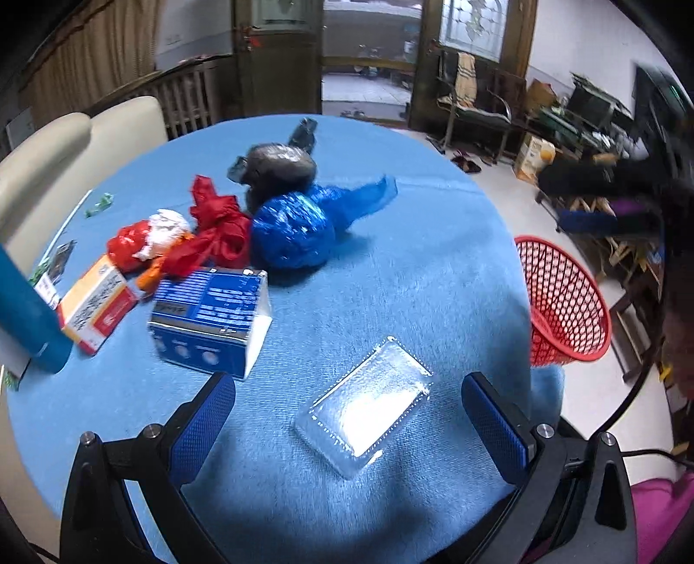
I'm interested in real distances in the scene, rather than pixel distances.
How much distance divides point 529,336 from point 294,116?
0.684 metres

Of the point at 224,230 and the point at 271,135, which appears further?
the point at 271,135

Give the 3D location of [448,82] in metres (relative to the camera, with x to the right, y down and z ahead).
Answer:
(0.882, -1.865, 1.616)

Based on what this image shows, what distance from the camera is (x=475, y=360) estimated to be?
0.194 m

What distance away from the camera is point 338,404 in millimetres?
136

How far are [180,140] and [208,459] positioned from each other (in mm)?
725

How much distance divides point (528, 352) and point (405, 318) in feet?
0.402

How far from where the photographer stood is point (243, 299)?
18.0 centimetres

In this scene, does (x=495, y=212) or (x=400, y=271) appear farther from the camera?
(x=495, y=212)

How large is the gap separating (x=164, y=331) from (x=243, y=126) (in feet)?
1.940

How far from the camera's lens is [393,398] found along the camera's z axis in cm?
13.9

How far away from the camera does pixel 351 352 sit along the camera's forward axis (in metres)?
0.196

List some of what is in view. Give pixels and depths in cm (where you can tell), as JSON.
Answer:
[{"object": "round blue table", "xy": [433, 269], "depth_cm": 25.0}, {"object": "orange-white box", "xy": [97, 306]}, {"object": "blue bag", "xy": [295, 232], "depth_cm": 20.2}, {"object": "clear plastic tray", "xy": [366, 412]}, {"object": "blue box", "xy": [210, 319], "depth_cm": 17.0}, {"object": "red bag", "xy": [214, 232], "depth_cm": 20.7}]

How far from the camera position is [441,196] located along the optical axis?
33.4 cm

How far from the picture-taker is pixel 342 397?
0.138 metres

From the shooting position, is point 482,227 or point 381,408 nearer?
point 381,408

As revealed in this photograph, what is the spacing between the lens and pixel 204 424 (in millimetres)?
78

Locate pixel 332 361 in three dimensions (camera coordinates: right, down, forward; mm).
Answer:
(-10, 46, 191)
